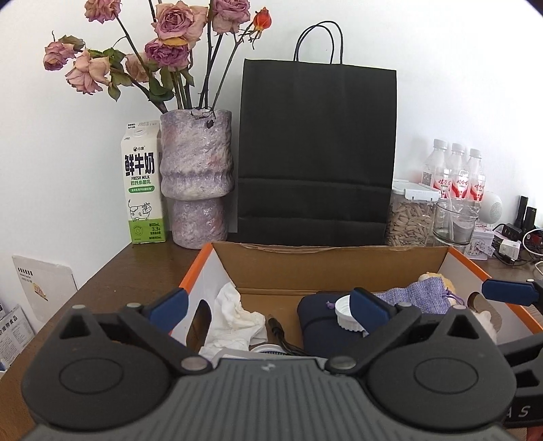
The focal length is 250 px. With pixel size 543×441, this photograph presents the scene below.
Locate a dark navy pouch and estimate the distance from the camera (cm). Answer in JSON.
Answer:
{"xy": [316, 326], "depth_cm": 20.6}

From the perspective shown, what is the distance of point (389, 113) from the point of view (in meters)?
0.34

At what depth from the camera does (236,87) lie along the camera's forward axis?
0.44 metres

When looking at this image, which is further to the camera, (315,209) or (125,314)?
(315,209)

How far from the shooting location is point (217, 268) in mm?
285

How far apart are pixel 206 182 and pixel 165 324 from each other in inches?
12.48

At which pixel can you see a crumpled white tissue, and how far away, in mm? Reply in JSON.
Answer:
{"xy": [234, 319], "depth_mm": 235}

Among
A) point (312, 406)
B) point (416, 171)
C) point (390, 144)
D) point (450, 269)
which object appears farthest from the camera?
point (416, 171)

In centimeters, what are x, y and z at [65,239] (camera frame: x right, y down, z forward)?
(-60.9, 3.6, 57.7)

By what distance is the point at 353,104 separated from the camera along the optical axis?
35.1 centimetres

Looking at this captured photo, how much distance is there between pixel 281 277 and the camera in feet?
0.99

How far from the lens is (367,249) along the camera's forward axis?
0.29 m

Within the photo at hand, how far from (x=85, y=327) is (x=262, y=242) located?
36.3 centimetres

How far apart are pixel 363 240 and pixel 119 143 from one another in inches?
21.82

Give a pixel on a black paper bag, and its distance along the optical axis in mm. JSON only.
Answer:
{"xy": [316, 153], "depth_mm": 383}

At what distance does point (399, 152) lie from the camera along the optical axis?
0.48m

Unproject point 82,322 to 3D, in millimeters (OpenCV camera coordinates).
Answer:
(-70, 36, 71)

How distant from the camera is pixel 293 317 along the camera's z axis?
27.6 cm

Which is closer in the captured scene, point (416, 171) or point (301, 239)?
point (301, 239)

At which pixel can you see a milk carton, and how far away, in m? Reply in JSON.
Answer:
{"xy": [143, 183], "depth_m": 0.420}

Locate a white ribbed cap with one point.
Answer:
[346, 314]

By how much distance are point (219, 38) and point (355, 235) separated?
0.39 metres
